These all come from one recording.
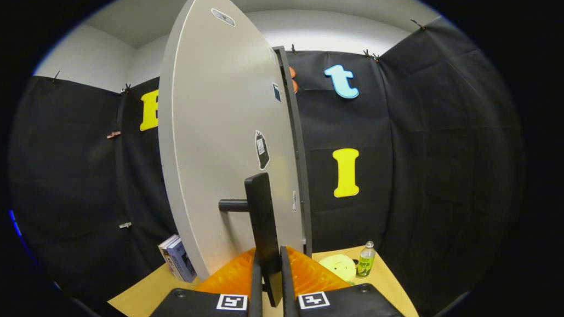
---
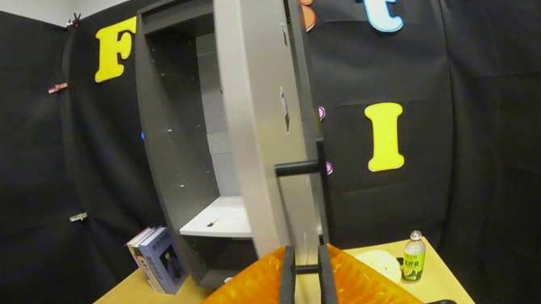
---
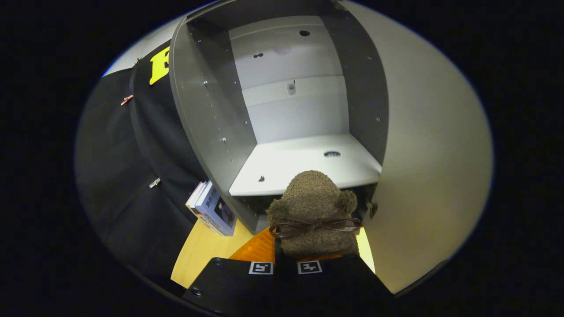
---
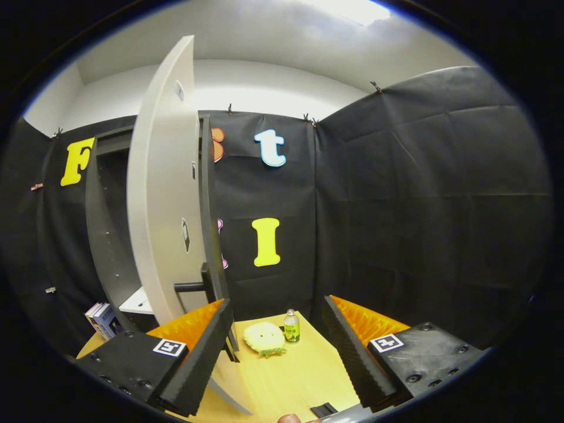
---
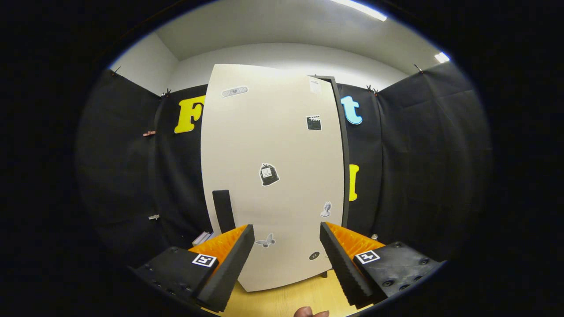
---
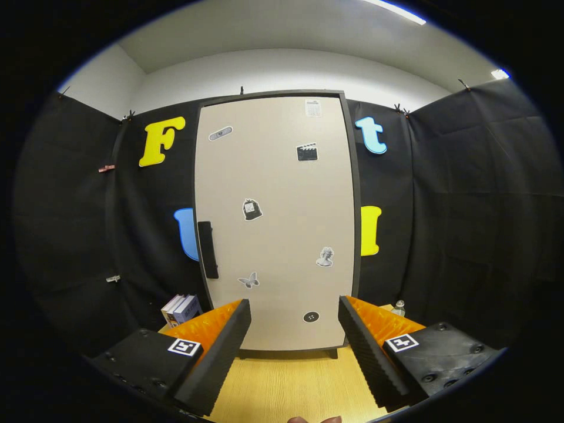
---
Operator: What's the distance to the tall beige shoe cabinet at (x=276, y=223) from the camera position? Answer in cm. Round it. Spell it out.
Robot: forty centimetres
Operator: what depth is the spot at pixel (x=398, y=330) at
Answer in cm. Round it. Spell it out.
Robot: eight centimetres
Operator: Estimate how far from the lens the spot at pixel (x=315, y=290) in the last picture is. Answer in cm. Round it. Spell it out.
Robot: forty centimetres
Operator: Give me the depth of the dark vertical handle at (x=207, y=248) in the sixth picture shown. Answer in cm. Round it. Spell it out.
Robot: forty centimetres
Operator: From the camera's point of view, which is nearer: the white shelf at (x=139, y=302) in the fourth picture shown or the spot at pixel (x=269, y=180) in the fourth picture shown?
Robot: the white shelf at (x=139, y=302) in the fourth picture shown
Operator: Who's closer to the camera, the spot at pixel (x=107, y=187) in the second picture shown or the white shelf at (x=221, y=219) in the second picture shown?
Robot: the white shelf at (x=221, y=219) in the second picture shown
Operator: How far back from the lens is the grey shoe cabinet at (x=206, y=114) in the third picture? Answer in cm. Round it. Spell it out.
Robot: twenty-five centimetres
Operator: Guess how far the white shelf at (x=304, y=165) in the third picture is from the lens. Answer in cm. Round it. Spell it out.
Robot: thirty-four centimetres
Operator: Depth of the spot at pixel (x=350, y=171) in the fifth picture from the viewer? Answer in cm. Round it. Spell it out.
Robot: eighty-eight centimetres
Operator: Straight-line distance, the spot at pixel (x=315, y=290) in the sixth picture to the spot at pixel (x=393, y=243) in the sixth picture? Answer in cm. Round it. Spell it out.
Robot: eighty-two centimetres
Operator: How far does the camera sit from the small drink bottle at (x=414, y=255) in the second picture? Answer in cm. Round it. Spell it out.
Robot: fifty-three centimetres
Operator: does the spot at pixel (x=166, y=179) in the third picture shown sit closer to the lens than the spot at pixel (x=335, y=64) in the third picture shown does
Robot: no
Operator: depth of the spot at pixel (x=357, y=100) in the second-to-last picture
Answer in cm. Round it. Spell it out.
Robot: ninety-one centimetres
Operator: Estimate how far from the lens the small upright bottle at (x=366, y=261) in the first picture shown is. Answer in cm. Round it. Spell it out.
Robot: forty-six centimetres
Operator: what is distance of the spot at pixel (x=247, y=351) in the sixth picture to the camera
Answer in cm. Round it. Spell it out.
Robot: fifty-one centimetres
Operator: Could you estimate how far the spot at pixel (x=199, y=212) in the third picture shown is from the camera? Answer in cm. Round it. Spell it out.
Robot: thirty-nine centimetres
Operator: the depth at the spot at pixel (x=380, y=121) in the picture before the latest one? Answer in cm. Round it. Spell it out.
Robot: ninety-two centimetres
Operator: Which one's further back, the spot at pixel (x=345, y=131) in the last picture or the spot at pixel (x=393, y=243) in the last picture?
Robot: the spot at pixel (x=393, y=243) in the last picture
